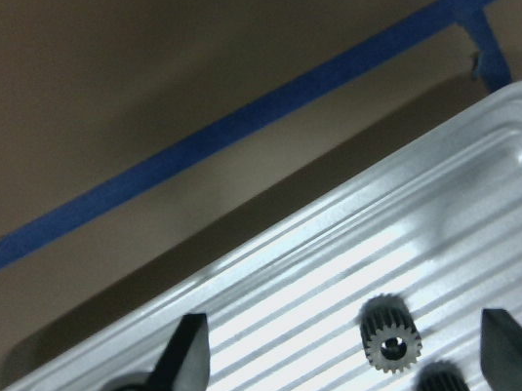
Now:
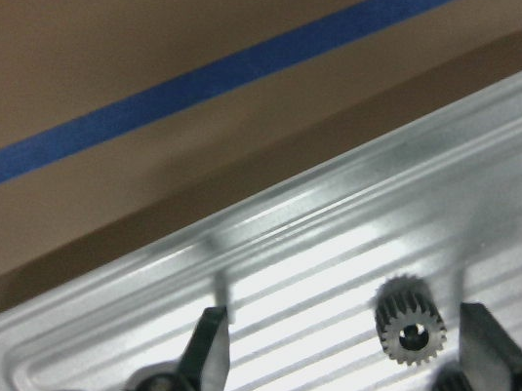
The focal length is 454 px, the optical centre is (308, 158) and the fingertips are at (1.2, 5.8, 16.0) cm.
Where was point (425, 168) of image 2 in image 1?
[385, 202]
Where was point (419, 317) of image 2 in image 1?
[394, 331]
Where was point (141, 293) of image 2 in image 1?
[153, 337]
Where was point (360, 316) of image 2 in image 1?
[346, 334]
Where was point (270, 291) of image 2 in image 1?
[264, 322]
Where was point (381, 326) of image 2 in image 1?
[365, 342]
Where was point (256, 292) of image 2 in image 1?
[251, 324]
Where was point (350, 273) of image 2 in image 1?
[332, 299]
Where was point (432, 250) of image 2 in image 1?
[401, 270]
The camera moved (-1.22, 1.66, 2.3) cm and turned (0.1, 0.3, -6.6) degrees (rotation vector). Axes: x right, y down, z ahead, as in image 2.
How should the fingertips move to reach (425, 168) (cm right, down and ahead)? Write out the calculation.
Same point in image 1: (385, 202)
Lens distortion: small
Without the rotation = (385, 202) rotated by (-0.1, -0.3, 6.6) degrees = (377, 211)
Shift in x = 377 − 425 = -48 px
Pixels from centre = 377 − 308 = 69 px
Depth = (focal length × move right − pixels from centre × move ahead) / shift = (454 × (-1.22) − 69 × 2.3) / (-48) = (-553.88 − 158.7) / (-48) = -712.58 / (-48) = 14.8 cm
Right of the camera = (x − centre x) × depth / focal length = (425 − 308) × 14.8 / 454 = 3.8 cm
Down from the camera = (y − centre y) × depth / focal length = (168 − 158) × 14.8 / 454 = 0.3 cm
From the fingertips = (right, down, depth) − fingertips = (3.8, 0.3, 14.8) − (1.2, 5.8, 16.0) = (2.6, -5.5, -1.2) cm
Between the fingers? no
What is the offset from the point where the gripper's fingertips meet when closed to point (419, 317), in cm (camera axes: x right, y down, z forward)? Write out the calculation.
Same point in image 1: (394, 331)
Lens distortion: small
Without the rotation = (394, 331) rotated by (-0.1, -0.3, 6.6) degrees = (371, 340)
Shift in x = 371 − 419 = -48 px
Pixels from centre = 371 − 308 = 63 px
Depth = (focal length × move right − pixels from centre × move ahead) / shift = (454 × (-1.22) − 63 × 2.3) / (-48) = (-553.88 − 144.9) / (-48) = -698.78 / (-48) = 14.6 cm
Right of the camera = (x − centre x) × depth / focal length = (419 − 308) × 14.6 / 454 = 3.6 cm
Down from the camera = (y − centre y) × depth / focal length = (317 − 158) × 14.6 / 454 = 5.1 cm
From the fingertips = (right, down, depth) − fingertips = (3.6, 5.1, 14.6) − (1.2, 5.8, 16.0) = (2.4, -0.7, -1.4) cm
Between the fingers? maybe
